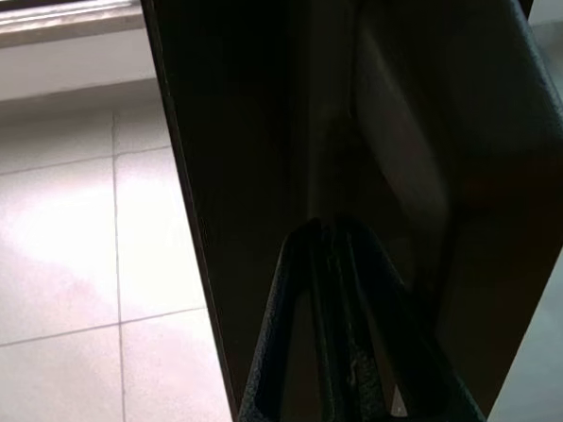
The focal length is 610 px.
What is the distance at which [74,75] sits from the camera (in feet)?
6.82

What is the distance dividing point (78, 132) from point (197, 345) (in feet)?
3.12

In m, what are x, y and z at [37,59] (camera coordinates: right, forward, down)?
(-0.796, 2.019, -0.493)

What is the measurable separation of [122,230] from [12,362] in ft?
1.47

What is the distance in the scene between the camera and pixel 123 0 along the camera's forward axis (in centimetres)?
202.7

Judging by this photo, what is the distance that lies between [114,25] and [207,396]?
49.78 inches

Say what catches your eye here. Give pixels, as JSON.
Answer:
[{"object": "slim pull handle", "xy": [483, 150]}, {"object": "dark stile", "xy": [246, 104]}]

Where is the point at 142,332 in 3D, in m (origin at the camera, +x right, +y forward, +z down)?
(-0.329, 1.417, 0.286)

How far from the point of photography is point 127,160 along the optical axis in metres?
1.87

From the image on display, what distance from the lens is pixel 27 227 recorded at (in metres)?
1.71

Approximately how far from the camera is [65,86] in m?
2.09

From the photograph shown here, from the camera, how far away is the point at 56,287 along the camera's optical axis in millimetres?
1542

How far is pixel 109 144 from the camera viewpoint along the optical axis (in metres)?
1.94

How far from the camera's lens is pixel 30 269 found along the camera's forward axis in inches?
62.74

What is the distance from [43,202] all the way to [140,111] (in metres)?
0.47
